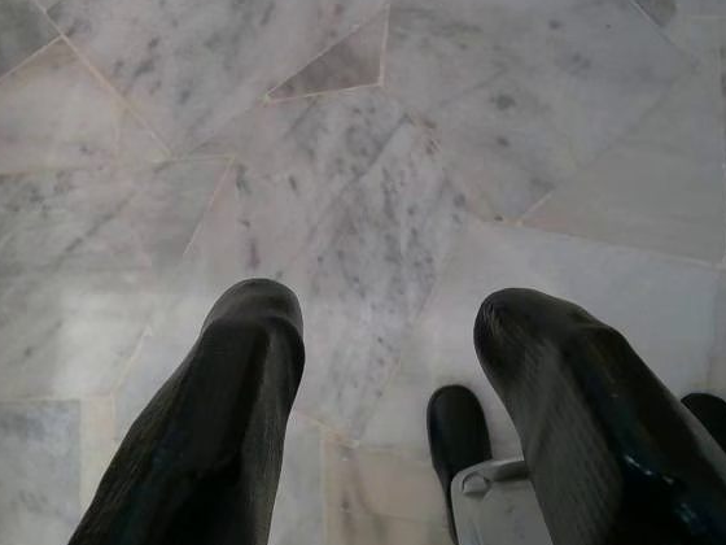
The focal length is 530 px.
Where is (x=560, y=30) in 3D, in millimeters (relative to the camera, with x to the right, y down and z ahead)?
(259, -317, 695)

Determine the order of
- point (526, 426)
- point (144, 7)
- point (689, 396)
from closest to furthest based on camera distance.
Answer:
1. point (526, 426)
2. point (689, 396)
3. point (144, 7)

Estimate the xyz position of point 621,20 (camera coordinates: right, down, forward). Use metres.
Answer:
(0.337, -0.329, 0.691)

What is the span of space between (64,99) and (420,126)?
1.626ft

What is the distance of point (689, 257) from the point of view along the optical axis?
2.096ft

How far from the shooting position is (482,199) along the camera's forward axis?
67.0 cm

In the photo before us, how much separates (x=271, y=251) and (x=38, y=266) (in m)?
0.317

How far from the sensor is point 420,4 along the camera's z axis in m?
0.715

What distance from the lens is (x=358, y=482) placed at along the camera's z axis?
632mm

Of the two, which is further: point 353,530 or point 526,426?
point 353,530

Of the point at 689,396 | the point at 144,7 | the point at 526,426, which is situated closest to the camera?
the point at 526,426

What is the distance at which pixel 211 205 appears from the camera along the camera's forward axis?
696mm

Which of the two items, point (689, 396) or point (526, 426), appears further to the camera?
point (689, 396)

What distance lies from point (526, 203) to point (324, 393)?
1.132ft

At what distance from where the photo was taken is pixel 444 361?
0.645 m

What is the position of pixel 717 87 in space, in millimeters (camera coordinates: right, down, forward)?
(447, -233, 668)

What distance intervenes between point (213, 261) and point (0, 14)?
49.3 centimetres

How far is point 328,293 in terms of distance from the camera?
66.7 cm

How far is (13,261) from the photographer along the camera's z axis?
708 mm

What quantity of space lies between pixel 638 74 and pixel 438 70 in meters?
0.255

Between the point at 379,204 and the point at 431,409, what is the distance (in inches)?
10.27

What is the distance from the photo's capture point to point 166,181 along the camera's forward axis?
0.706m
